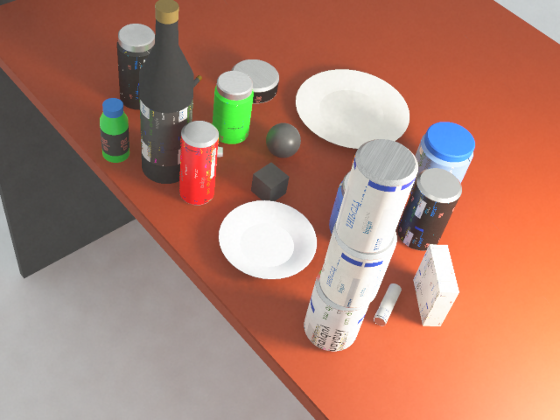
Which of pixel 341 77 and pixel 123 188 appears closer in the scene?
pixel 123 188

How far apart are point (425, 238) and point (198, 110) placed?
445 millimetres

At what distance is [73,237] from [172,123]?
3.435ft

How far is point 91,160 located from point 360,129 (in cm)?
45.3

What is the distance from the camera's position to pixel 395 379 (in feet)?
3.259

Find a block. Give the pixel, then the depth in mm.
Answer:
[269, 183], 1135 mm

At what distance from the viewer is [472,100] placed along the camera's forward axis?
4.528 ft

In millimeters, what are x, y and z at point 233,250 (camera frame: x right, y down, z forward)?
(-68, 59, 1081)

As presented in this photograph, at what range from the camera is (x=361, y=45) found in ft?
4.737

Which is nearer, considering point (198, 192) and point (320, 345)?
point (320, 345)

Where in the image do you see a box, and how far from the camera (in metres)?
(435, 285), 1.004 metres

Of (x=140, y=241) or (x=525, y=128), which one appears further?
(x=140, y=241)

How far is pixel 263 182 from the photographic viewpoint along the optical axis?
1.135 metres

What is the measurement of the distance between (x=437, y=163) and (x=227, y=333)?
3.230 ft

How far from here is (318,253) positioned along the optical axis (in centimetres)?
111.1

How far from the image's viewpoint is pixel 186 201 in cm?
113.6

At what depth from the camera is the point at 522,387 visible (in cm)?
100.9

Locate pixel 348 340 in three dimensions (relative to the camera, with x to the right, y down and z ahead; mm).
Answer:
(91, 173, 992)

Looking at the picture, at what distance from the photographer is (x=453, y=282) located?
99.7 cm
